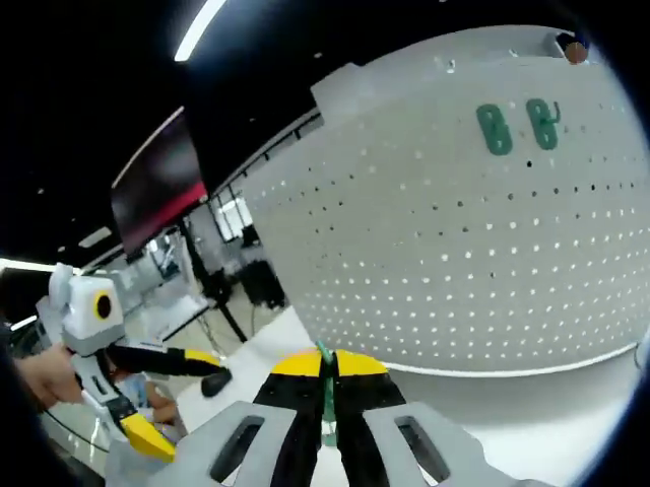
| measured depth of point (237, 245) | 4935 millimetres. |
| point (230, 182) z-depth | 5299 millimetres. |
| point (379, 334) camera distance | 306 millimetres. |
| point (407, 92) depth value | 145 millimetres. |
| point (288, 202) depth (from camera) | 292 millimetres. |
